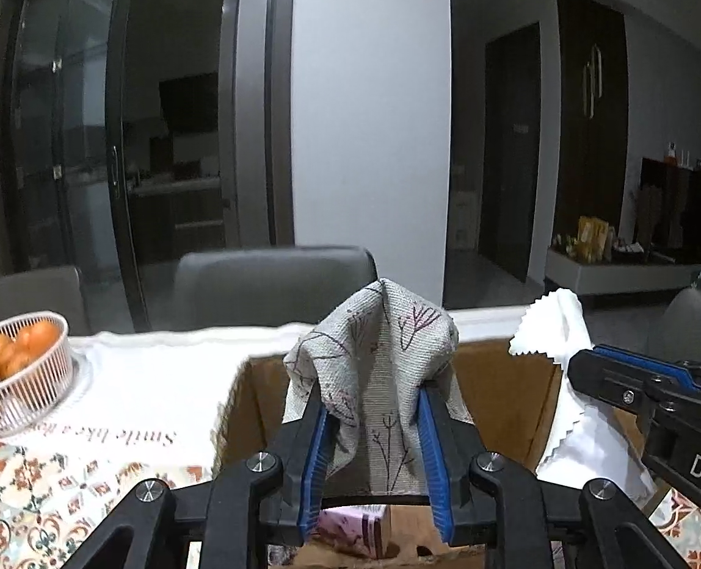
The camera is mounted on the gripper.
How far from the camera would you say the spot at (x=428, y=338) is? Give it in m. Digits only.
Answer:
0.111
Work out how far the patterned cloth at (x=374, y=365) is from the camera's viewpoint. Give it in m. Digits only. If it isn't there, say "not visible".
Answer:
0.111
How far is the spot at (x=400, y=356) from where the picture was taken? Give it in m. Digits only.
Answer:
0.111
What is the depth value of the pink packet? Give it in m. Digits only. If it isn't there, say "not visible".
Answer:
0.212
